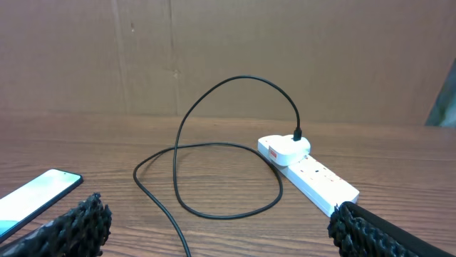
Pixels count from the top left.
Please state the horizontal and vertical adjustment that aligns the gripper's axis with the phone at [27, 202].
29.2 centimetres to the left / 16.8 centimetres down
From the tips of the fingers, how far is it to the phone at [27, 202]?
38.5 centimetres
